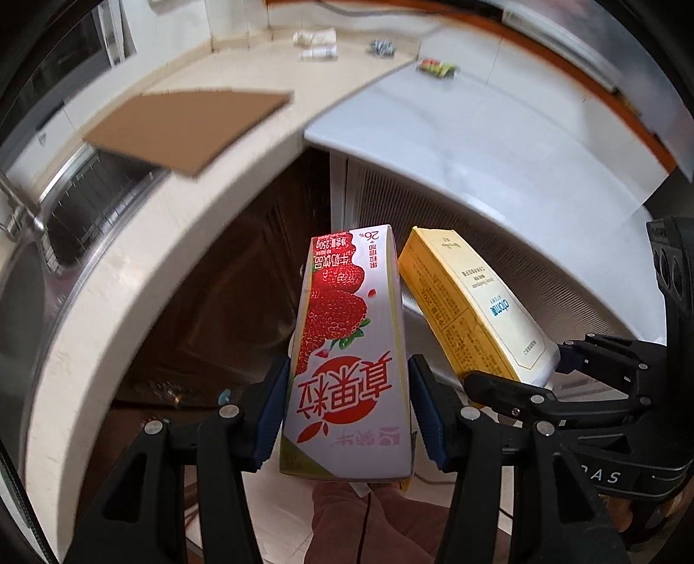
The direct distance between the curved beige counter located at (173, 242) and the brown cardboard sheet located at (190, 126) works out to 178 millimeters.
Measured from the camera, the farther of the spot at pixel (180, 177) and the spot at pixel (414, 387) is the spot at pixel (180, 177).
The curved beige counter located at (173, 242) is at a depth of 183 millimeters.
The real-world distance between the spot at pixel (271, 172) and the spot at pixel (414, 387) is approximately 240 millimeters.
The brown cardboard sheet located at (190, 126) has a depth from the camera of 237 millimeters.
